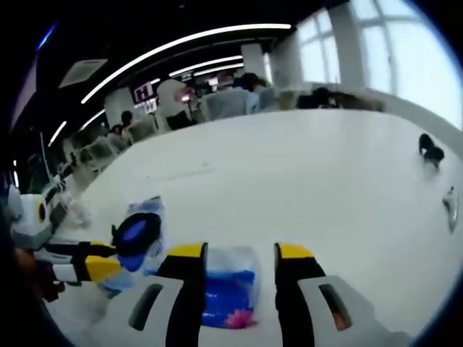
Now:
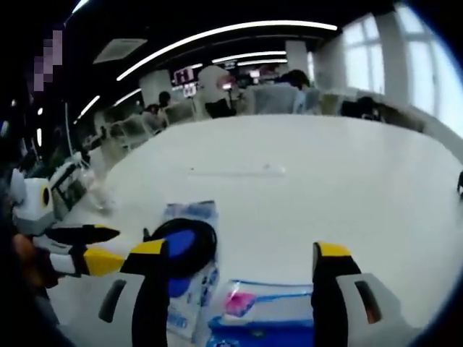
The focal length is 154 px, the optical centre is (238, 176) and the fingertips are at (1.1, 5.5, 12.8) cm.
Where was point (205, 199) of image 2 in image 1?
[155, 196]
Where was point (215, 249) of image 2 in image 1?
[160, 233]
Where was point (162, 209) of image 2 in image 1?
[126, 210]
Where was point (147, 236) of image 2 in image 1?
[113, 230]
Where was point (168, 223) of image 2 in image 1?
[128, 219]
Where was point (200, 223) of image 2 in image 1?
[150, 214]
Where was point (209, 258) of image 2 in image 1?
[154, 239]
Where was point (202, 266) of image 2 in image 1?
[148, 246]
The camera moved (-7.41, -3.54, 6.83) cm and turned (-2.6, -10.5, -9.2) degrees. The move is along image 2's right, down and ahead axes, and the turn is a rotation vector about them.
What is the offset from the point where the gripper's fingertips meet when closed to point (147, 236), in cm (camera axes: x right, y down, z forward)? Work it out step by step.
Match in image 1: (113, 230)
Lens distortion: large, but it mostly cancels out here
With the camera's turn undone = (113, 230) rotated by (2.6, 10.5, 9.2) degrees = (150, 201)
Parallax in y = 201 - 236 = -35 px
Pixels from centre = 201 - 176 = 25 px
Depth = (focal length * move down - pixels from centre * move ahead) / parallax = (154 * (-3.54) - 25 * 6.83) / (-35) = (-545.16 - 170.75) / (-35) = -715.91 / (-35) = 20.5 cm
Right of the camera: about -15.0 cm
Down from the camera: about 9.8 cm
From the fingertips = (right, down, depth) - fingertips = (-15.0, 9.8, 20.5) - (1.1, 5.5, 12.8) = (-16.1, 4.3, 7.7) cm
If I closed now, would that point be between the fingertips? no
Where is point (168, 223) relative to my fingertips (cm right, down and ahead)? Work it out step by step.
Match in image 1: (128, 219)
Lens distortion: large, but it mostly cancels out here
With the camera's turn undone = (128, 219) rotated by (2.6, 10.5, 9.2) degrees = (163, 194)
Parallax in y = 194 - 223 = -29 px
Pixels from centre = 194 - 176 = 18 px
Depth = (focal length * move down - pixels from centre * move ahead) / parallax = (154 * (-3.54) - 18 * 6.83) / (-29) = (-545.16 - 122.94) / (-29) = -668.1 / (-29) = 23.0 cm
Right of the camera: about -11.8 cm
Down from the camera: about 8.0 cm
From the fingertips = (right, down, depth) - fingertips = (-11.8, 8.0, 23.0) - (1.1, 5.5, 12.8) = (-12.9, 2.5, 10.2) cm
If I closed now, would that point be between the fingertips? no
